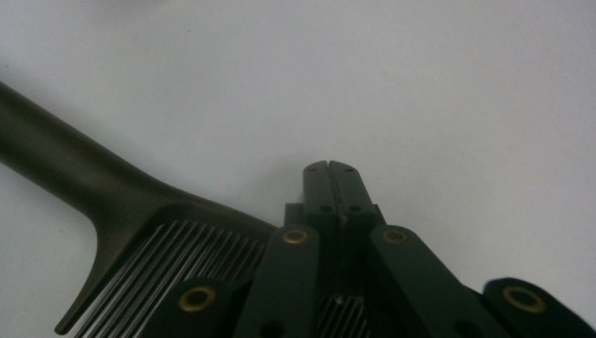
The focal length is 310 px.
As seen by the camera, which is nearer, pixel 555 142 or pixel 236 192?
pixel 236 192

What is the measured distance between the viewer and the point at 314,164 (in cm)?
11.0

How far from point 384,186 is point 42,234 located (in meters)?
0.116

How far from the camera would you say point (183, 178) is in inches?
4.15

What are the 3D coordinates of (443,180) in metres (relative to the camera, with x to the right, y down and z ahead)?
(0.061, 0.005, 0.128)

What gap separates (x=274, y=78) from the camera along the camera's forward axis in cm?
12.6

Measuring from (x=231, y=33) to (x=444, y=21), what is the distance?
0.111m

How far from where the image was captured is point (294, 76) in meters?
0.128

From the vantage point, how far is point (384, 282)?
61mm

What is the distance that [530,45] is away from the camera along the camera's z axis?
0.168m

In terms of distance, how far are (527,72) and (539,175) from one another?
59mm

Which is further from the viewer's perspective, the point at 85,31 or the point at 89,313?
the point at 85,31

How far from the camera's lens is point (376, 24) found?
0.484ft

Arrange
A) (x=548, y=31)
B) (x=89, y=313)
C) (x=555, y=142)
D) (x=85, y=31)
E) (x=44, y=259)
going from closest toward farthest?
(x=89, y=313)
(x=44, y=259)
(x=85, y=31)
(x=555, y=142)
(x=548, y=31)

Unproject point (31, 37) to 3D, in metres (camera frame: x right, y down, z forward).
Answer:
(-0.097, -0.048, 0.110)

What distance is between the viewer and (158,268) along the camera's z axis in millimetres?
74

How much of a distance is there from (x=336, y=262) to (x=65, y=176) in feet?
0.227
